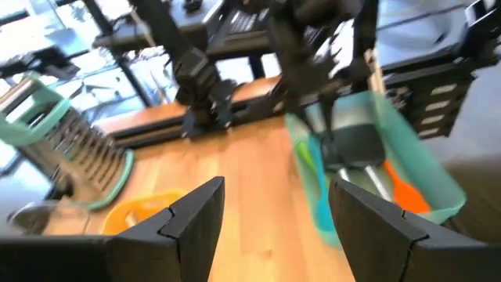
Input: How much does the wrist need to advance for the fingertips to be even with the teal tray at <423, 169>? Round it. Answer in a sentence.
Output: Moving straight along its axis, the tool tip reaches the level of the teal tray at <423, 169> after 0.25 meters.
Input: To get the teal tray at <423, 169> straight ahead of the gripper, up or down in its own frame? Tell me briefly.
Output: The gripper should go down.
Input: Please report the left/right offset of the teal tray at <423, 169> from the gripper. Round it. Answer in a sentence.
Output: The left/right gap between the gripper fingers and the teal tray at <423, 169> measures 0.25 meters to the right.
